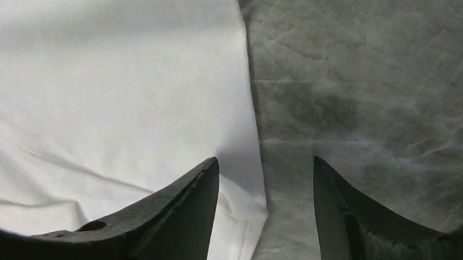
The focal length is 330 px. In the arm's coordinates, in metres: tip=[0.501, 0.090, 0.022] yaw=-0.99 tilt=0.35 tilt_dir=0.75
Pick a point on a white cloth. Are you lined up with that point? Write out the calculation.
White cloth: at (123, 69)
Going straight down, the gripper lands at: (265, 159)
Gap right in the picture ≈ -0.057 m
Gap up in the picture ≈ 0.043 m
Picture right, in the arm's axes = (cos(yaw), sin(yaw)) = (cos(-0.99), sin(-0.99)) = (0.549, -0.836)
Picture up, in the arm's axes = (-sin(yaw), cos(yaw)) = (0.836, 0.549)
Move = gap right × picture right + gap up × picture up = -0.057 × (0.549, -0.836) + 0.043 × (0.836, 0.549) = (0.005, 0.071) m
Goal = tip + move = (0.501, 0.090) + (0.005, 0.071) = (0.506, 0.161) m
Length of the move = √(0.005² + 0.071²) = 0.071 m
Lined up (within 0.02 m)? 0.071 ≥ 0.02, so no
